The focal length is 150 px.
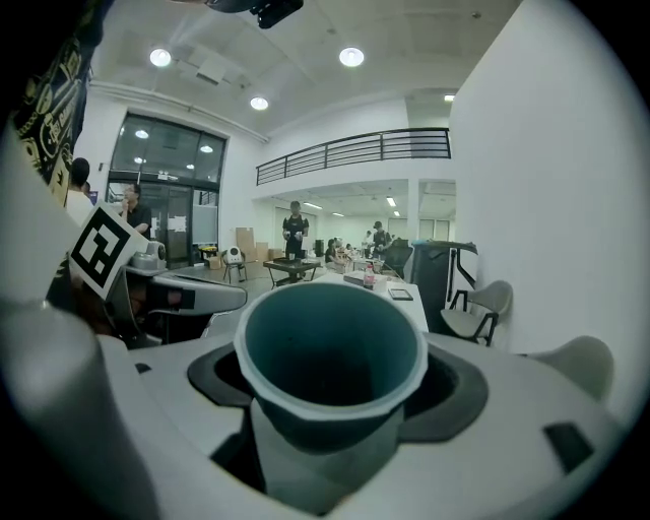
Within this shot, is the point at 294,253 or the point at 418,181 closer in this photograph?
the point at 294,253

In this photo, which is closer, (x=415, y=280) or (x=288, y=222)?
(x=415, y=280)

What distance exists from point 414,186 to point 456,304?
2.452 metres

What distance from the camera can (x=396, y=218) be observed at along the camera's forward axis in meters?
6.411

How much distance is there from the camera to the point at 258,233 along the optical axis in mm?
5939

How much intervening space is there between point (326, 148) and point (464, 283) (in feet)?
14.458

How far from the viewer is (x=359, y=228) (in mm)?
6727

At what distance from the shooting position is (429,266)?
1442 mm

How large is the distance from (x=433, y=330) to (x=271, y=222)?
661.4 centimetres

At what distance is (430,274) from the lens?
1.443m

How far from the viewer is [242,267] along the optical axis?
11.133 ft

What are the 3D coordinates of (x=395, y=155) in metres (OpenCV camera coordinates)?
(1.491, -2.293, 2.953)

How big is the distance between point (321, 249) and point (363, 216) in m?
2.481

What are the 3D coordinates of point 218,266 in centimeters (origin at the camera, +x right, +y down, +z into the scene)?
(-345.7, 30.1, 417.9)

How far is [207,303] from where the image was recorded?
12.5 cm

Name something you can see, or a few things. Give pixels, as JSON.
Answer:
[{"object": "cup", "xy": [330, 355]}]

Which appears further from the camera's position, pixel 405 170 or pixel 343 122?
pixel 343 122

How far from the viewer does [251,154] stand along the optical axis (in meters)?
4.963
